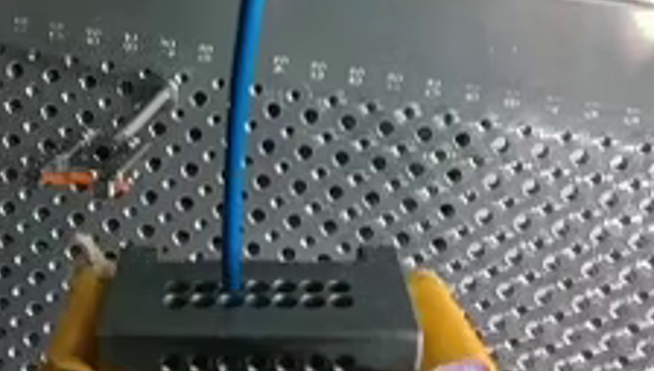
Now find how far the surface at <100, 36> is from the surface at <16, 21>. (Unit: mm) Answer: around 46 millimetres
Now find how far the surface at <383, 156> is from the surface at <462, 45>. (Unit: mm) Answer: around 70 millimetres
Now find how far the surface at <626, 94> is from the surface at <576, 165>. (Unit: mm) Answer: around 42 millimetres
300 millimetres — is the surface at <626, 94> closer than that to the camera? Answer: no
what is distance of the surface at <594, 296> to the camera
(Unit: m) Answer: around 0.493 metres
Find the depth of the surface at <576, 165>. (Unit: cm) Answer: around 47.1 centimetres
